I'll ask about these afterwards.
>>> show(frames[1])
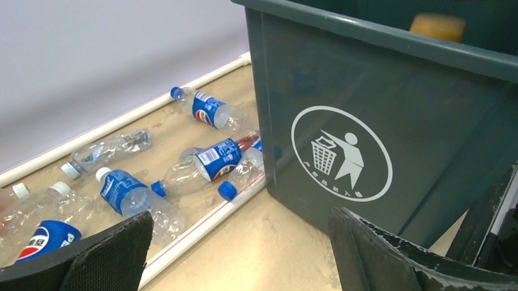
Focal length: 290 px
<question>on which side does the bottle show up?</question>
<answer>Left.</answer>
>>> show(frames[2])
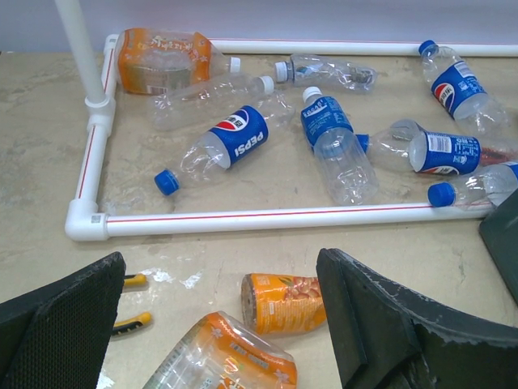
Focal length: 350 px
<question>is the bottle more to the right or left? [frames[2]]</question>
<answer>Right.</answer>
